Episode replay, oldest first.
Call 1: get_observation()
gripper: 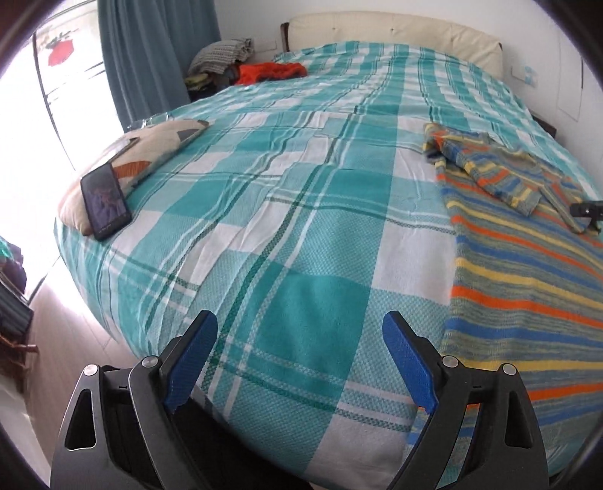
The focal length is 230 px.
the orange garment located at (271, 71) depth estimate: 1004 mm
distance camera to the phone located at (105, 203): 279 mm
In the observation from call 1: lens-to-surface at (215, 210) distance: 248 mm
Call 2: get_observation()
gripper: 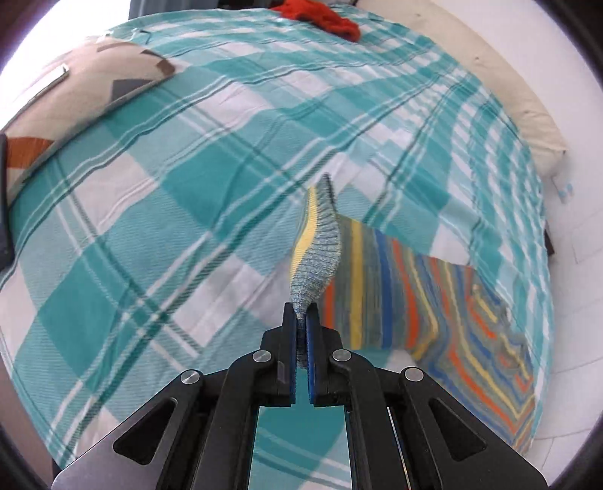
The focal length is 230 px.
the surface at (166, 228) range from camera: 164 mm
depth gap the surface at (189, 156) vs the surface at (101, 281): 64 mm
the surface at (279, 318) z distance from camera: 168 mm
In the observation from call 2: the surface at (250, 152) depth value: 212 mm
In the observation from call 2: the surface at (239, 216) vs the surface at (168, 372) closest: the surface at (168, 372)
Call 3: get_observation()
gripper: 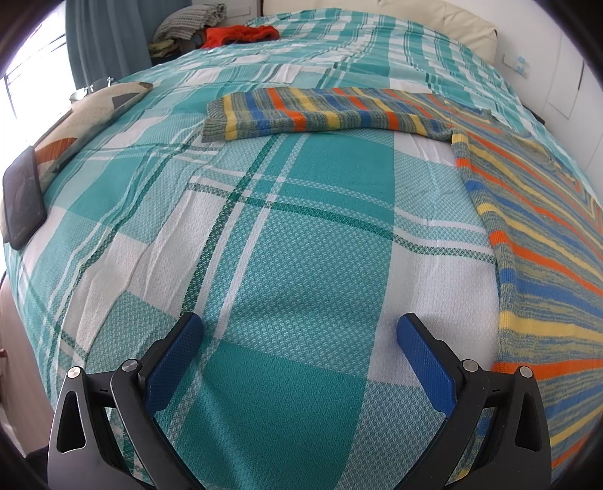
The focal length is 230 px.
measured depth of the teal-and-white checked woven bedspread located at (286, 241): 112 mm
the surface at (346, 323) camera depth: 90 mm
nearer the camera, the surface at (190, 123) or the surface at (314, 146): the surface at (314, 146)
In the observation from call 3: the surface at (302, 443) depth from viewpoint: 64 mm
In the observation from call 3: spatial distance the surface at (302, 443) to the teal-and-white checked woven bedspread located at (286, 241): 90 mm
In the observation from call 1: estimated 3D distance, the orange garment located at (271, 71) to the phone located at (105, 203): 1173 mm
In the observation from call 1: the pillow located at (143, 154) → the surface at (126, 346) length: 347 mm
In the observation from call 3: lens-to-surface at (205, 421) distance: 68 mm
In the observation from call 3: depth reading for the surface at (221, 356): 83 mm
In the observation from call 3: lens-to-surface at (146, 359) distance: 62 mm
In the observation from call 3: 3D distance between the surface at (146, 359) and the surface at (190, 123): 217 mm
